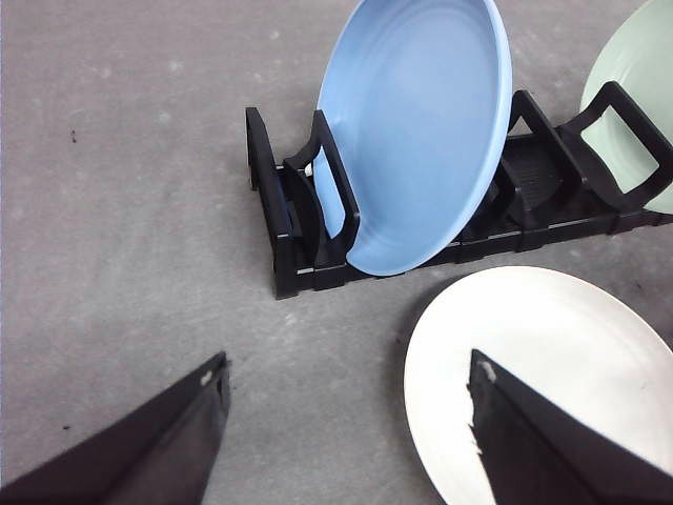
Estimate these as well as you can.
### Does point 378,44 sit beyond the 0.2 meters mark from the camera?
yes

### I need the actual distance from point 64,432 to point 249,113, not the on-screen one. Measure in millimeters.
approx 242 millimeters

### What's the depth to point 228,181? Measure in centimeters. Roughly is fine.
The camera is 41 centimeters from point 228,181.

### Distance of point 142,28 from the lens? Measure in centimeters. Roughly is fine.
About 52 centimeters from the camera.

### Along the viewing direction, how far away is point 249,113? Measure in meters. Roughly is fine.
It's about 0.35 meters away.

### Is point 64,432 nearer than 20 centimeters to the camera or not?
no

